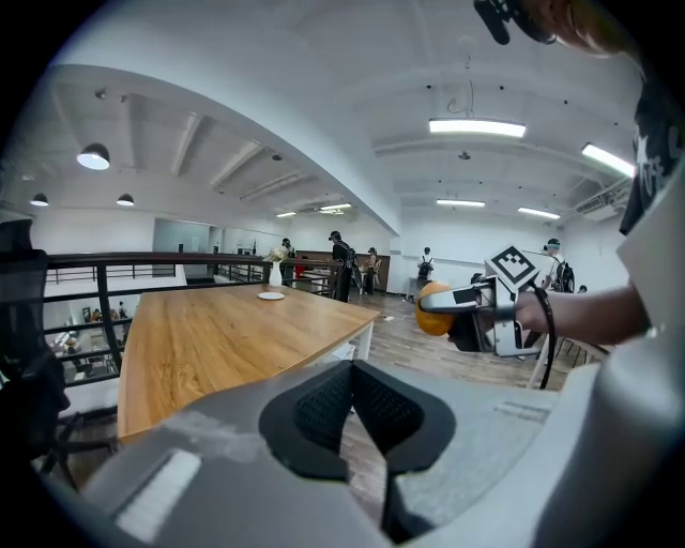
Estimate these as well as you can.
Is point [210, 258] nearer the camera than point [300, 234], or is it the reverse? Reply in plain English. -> Out of point [210, 258] and point [300, 234], closest to the camera is point [210, 258].
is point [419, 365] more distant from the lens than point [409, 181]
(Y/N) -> N
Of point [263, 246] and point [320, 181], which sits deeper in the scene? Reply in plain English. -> Of point [263, 246] and point [320, 181], the more distant from the viewpoint is point [263, 246].
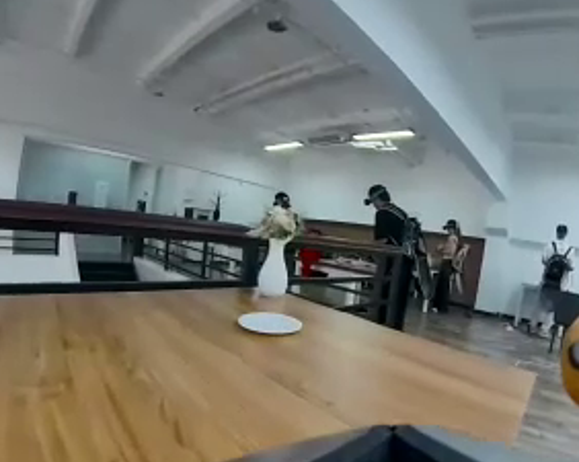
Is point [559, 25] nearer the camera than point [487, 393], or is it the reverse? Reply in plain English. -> Out of point [559, 25] and point [487, 393], closest to the camera is point [487, 393].
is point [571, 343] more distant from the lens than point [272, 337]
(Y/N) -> N
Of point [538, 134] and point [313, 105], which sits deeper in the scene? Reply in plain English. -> Of point [538, 134] and point [313, 105], the more distant from the viewpoint is point [313, 105].
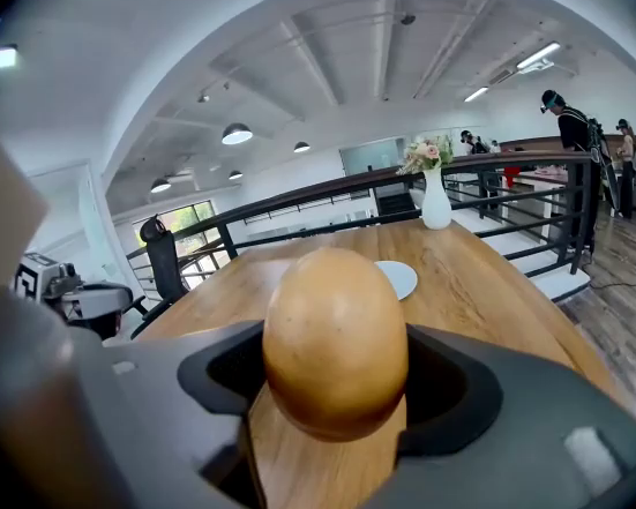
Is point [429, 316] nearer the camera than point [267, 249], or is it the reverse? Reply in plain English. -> Out of point [429, 316] and point [267, 249], closest to the camera is point [429, 316].
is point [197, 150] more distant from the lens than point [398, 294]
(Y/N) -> Y
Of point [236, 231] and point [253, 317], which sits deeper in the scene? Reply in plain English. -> Of point [236, 231] and point [253, 317], the more distant from the viewpoint is point [236, 231].
